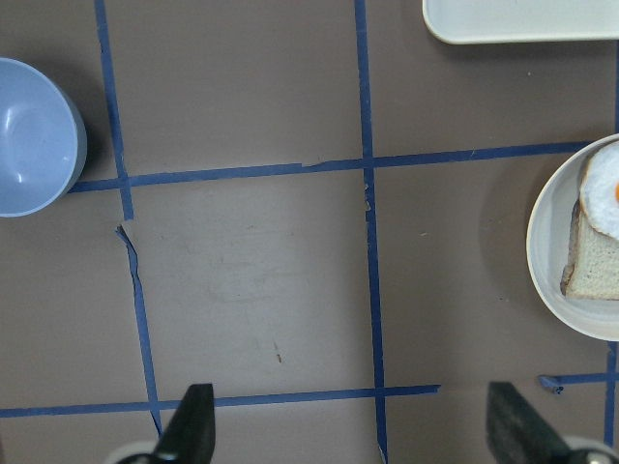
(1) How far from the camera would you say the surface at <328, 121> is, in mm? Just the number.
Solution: 432
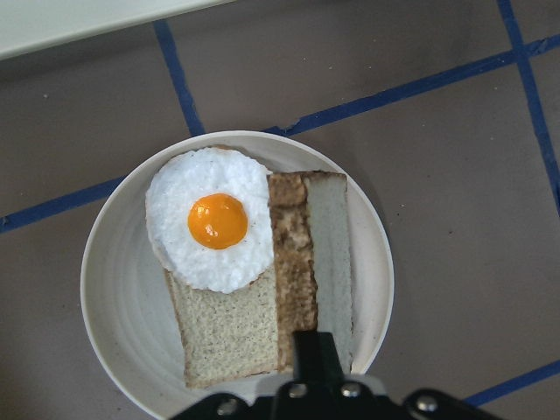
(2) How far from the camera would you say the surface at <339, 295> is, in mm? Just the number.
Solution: 196
